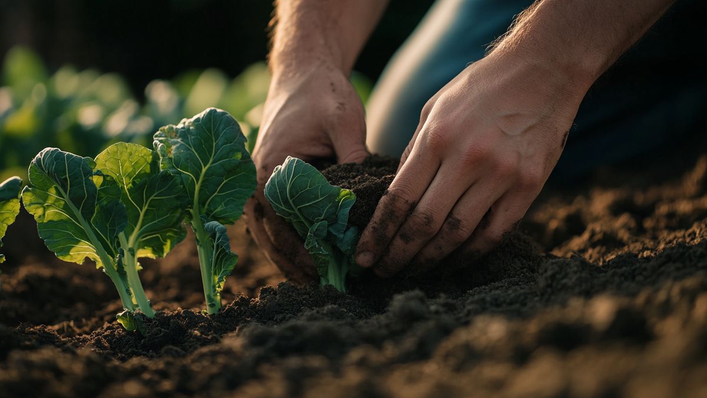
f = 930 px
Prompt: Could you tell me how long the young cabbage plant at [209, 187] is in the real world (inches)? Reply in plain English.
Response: Approximately 5.1 inches.

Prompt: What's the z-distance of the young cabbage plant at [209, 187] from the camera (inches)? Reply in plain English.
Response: About 24.2 inches.

